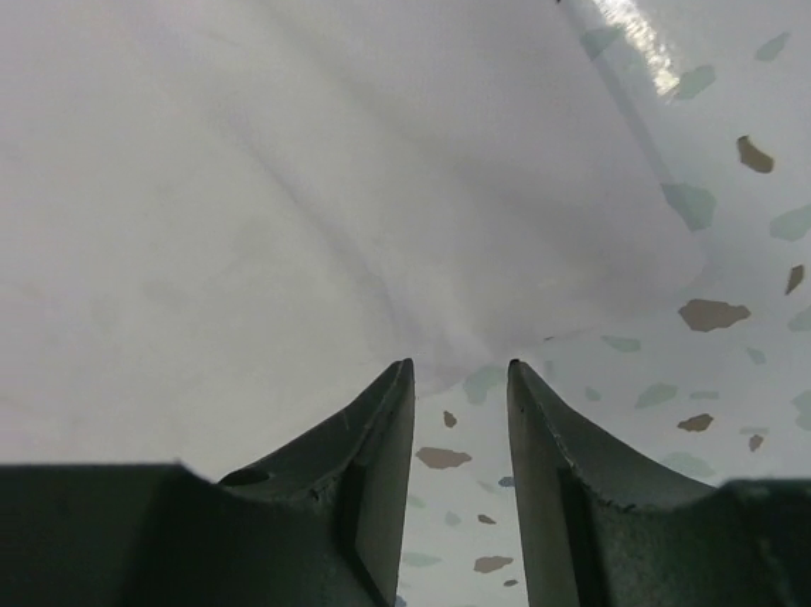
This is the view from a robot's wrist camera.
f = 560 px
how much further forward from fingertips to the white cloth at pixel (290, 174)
About 6.0 centimeters along the axis.
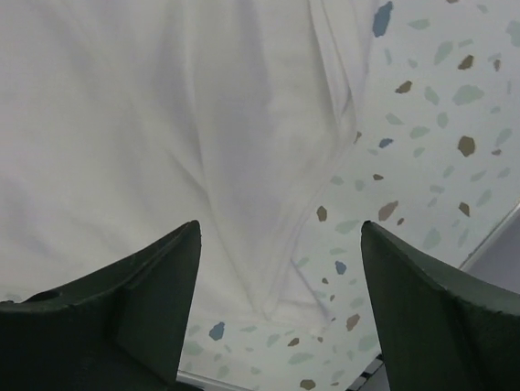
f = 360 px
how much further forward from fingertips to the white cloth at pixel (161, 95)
About 10.5 centimeters along the axis.
